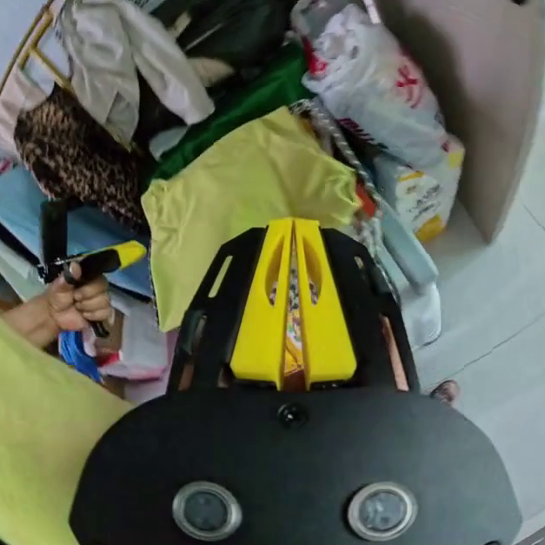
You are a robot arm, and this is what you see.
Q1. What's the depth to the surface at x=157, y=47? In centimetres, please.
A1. 41.0 cm

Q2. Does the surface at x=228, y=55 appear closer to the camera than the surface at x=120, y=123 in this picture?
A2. yes

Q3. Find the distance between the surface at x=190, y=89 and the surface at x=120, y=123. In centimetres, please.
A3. 27.3 cm

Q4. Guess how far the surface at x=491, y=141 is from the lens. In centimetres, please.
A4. 56.2 cm

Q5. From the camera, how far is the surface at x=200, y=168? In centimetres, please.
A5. 53.5 cm

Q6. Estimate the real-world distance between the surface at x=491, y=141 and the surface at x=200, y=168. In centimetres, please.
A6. 99.5 cm

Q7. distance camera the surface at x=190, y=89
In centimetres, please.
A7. 49.8 cm

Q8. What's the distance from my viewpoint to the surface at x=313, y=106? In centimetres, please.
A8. 47.8 cm

